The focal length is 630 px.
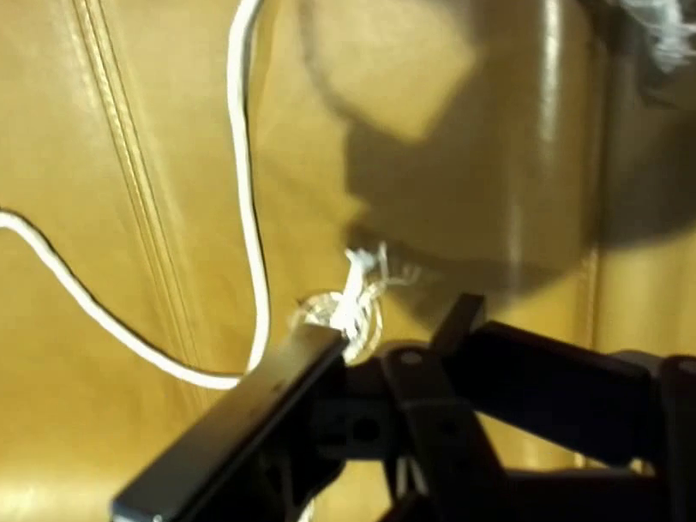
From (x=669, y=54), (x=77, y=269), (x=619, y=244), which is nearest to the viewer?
(x=669, y=54)

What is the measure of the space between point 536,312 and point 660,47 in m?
0.127

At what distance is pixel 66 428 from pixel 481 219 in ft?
0.879

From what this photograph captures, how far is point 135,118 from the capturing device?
300mm

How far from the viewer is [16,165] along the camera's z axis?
1.039ft

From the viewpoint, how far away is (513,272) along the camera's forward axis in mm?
297

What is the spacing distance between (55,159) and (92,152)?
0.020m

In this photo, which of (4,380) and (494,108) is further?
(4,380)

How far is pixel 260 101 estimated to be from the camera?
0.289 m

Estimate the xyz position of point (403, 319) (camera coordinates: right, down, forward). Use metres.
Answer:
(0.028, 0.029, 0.314)

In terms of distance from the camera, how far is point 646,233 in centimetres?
28.2

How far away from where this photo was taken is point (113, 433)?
0.368m

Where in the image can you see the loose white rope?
[246, 174]

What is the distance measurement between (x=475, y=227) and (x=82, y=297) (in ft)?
0.683

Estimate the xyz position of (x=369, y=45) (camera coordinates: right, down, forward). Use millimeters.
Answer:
(10, -93, 272)

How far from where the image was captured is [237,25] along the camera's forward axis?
0.907 ft

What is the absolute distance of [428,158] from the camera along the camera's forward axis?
0.933ft
